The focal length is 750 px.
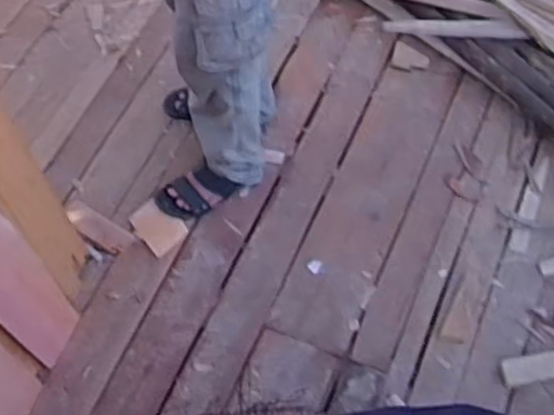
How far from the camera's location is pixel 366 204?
5.816 feet

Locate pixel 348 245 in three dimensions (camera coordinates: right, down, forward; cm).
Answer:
(16.4, 8.8, 170.7)

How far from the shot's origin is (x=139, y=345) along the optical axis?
5.319ft

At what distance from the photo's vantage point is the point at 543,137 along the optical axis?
1797 mm

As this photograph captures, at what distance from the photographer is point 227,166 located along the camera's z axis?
5.582ft

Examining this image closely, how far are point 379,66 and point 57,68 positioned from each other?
2.746 feet

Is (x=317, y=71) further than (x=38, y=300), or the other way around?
(x=317, y=71)

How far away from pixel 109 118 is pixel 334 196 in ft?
1.97

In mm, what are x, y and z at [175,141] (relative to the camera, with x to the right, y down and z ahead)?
(-242, -160, 1815)

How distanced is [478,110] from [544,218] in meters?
0.33

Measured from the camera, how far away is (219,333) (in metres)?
1.64

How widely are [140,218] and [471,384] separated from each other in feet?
2.69

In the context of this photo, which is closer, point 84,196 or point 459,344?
point 459,344

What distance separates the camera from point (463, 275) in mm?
1673

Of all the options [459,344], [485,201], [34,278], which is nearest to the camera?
[34,278]

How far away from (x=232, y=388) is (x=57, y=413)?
0.36 metres

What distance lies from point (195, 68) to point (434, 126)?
69.5 cm

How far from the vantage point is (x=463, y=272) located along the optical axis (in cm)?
167.4

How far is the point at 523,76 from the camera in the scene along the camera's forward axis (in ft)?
5.96

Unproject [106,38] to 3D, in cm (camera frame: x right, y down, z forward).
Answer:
(-45.5, -45.3, 203.2)

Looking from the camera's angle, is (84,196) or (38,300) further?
(84,196)

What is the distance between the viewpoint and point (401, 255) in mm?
1699

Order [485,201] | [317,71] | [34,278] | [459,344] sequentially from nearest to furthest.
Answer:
[34,278], [459,344], [485,201], [317,71]
